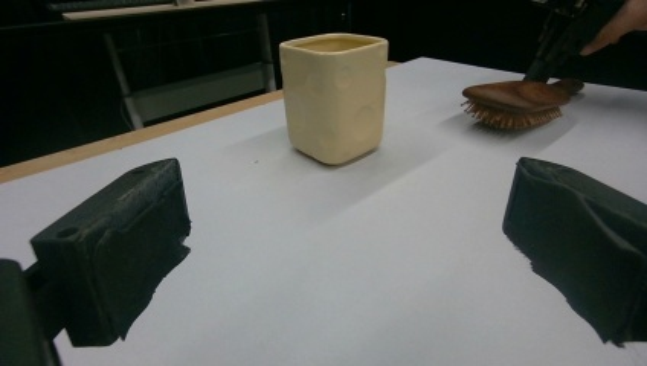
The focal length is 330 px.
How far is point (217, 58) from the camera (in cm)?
186.2
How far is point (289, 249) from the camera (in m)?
0.238
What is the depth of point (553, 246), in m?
0.074
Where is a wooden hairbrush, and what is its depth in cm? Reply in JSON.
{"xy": [508, 104], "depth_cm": 35.4}
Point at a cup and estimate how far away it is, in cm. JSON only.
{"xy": [333, 63], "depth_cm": 27.1}
